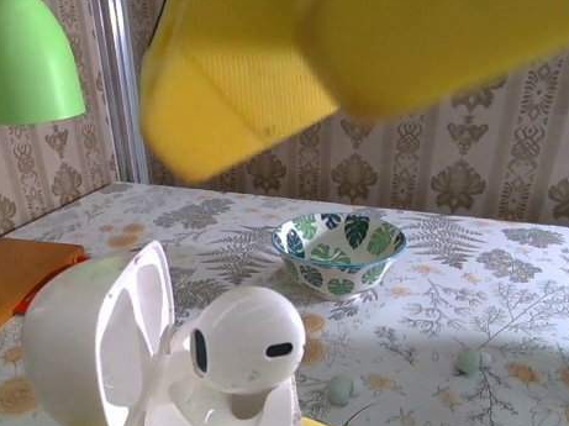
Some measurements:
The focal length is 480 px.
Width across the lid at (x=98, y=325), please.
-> 2 cm
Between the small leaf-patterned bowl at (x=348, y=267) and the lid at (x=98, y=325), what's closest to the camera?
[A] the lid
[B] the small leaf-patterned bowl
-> A
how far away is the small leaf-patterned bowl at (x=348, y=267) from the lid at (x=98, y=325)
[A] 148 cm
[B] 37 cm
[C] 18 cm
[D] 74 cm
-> B
